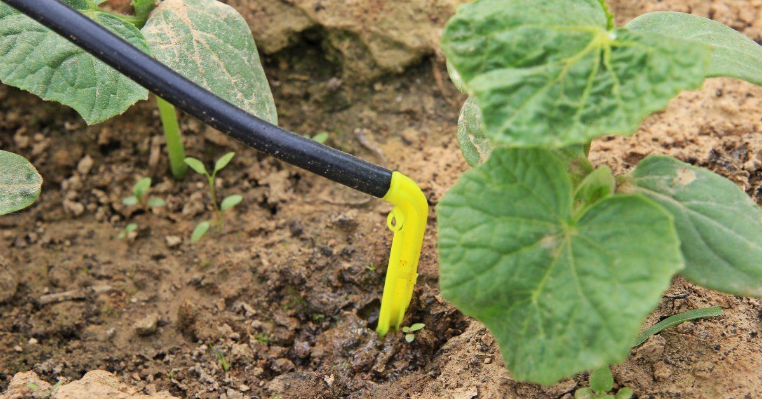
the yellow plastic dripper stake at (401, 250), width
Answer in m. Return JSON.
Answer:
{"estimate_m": 0.009}
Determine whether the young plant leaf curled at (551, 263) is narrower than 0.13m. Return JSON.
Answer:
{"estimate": true}
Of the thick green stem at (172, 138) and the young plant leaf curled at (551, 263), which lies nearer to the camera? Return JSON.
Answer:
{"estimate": "young plant leaf curled"}
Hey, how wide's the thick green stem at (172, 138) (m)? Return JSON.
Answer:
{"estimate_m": 0.006}
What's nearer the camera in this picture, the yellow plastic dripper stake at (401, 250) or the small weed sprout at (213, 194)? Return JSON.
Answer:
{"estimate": "yellow plastic dripper stake"}
